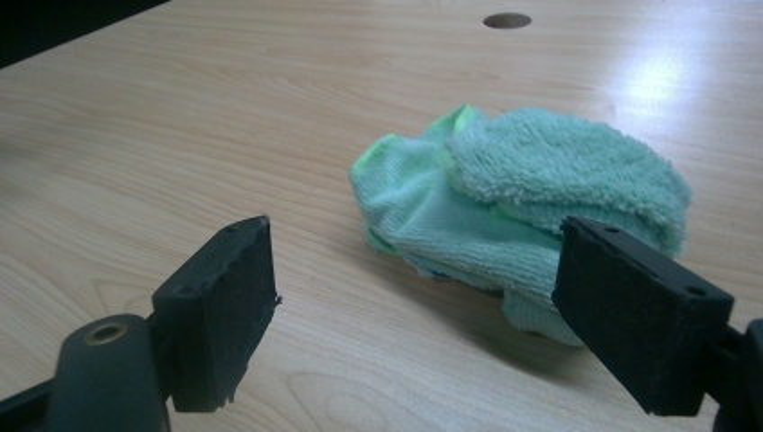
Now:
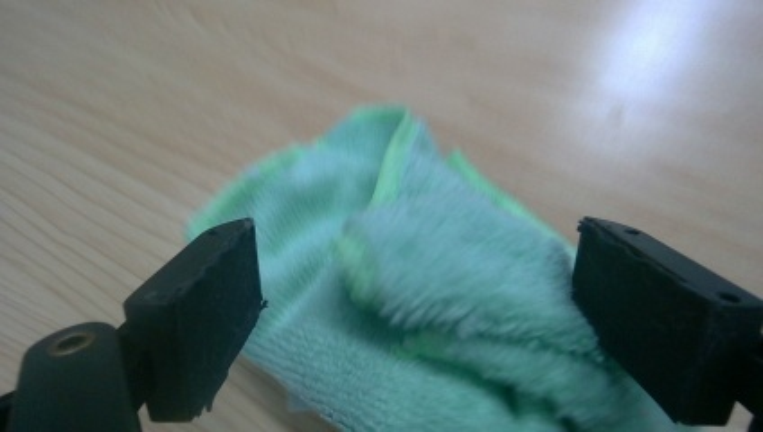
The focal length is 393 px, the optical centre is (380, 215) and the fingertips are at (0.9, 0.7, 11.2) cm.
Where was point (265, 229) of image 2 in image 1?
[391, 172]
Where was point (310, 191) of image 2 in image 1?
[417, 152]
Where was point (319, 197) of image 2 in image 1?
[422, 156]
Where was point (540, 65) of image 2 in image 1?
[548, 84]
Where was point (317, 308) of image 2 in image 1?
[432, 211]
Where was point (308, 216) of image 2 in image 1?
[416, 168]
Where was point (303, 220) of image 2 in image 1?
[413, 169]
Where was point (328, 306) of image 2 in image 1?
[438, 209]
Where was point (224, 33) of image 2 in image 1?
[313, 88]
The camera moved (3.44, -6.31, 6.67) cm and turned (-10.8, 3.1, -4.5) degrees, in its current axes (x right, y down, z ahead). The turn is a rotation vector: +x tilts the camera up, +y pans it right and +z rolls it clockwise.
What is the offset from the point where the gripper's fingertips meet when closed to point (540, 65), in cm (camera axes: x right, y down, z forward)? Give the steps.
Same point in image 1: (548, 84)
Lens distortion: small
Without the rotation = (548, 84) rotated by (10.8, -3.1, 4.5) degrees = (549, 14)
Parallax in y = 14 − 65 = -51 px
Pixels from centre = 14 − 215 = -201 px
Depth = (focal length × move down − pixels from centre × move ahead) ÷ parallax = (393 × (-6.31) − (-201) × 6.67) ÷ (-51) = (-2479.83 − (-1340.67)) ÷ (-51) = -1139.16 ÷ (-51) = 22.3 cm
Right of the camera = (x − centre x) × depth ÷ focal length = (540 − 380) × 22.3 ÷ 393 = 9.1 cm
Down from the camera = (y − centre y) × depth ÷ focal length = (65 − 215) × 22.3 ÷ 393 = -8.5 cm
From the fingertips = (right, down, depth) − fingertips = (9.1, -8.5, 22.3) − (0.9, 0.7, 11.2) = (8.2, -9.2, 11.1) cm
Would closing now pinch that exact spot? no
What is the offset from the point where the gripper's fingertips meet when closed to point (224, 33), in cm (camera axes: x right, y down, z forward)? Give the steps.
Same point in image 1: (313, 88)
Lens distortion: small
Without the rotation = (313, 88) rotated by (10.8, -3.1, 4.5) degrees = (298, -9)
Parallax in x = 298 − 224 = 74 px
Pixels from centre = 298 − 380 = -82 px
Depth = (focal length × move right − pixels from centre × move ahead) ÷ parallax = (393 × 3.44 − (-82) × 6.67) ÷ 74 = (1351.92 − (-546.94)) ÷ 74 = 1898.86 ÷ 74 = 25.7 cm
Right of the camera ≈ -10.4 cm
Down from the camera ≈ -12.0 cm
From the fingertips = (right, down, depth) − fingertips = (-10.4, -12.0, 25.7) − (0.9, 0.7, 11.2) = (-11.3, -12.7, 14.5) cm
Would closing now pinch that exact spot? no
